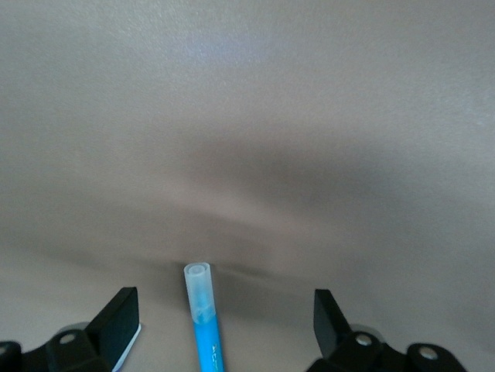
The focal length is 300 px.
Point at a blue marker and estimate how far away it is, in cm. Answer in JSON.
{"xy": [196, 273], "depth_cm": 18.1}
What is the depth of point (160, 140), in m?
0.163
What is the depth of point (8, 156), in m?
0.168
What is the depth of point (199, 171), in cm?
16.7
